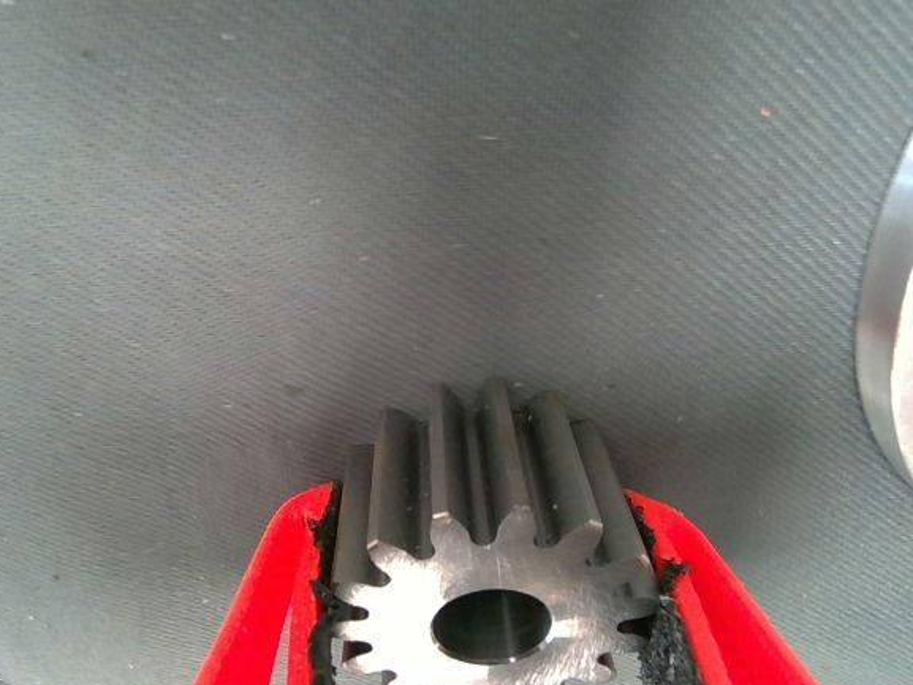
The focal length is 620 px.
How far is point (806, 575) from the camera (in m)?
0.11
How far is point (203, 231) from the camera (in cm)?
7.3
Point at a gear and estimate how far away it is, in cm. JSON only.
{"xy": [492, 568], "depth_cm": 7.1}
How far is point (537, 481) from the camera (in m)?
0.08
